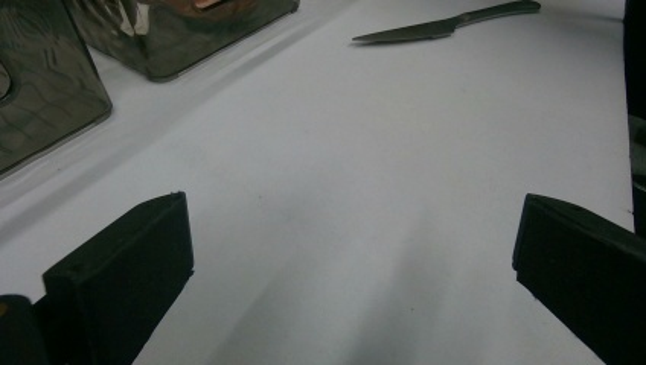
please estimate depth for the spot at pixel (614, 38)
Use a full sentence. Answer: Along the camera's viewing axis, the spot at pixel (614, 38) is 31.7 cm out.
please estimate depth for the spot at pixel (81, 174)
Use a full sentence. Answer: Along the camera's viewing axis, the spot at pixel (81, 174) is 15.2 cm out.
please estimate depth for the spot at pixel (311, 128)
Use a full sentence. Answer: Along the camera's viewing axis, the spot at pixel (311, 128) is 18.9 cm out.
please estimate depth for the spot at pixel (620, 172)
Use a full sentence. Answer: Along the camera's viewing axis, the spot at pixel (620, 172) is 19.7 cm out.
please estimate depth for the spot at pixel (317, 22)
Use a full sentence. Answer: Along the camera's viewing axis, the spot at pixel (317, 22) is 27.1 cm out.
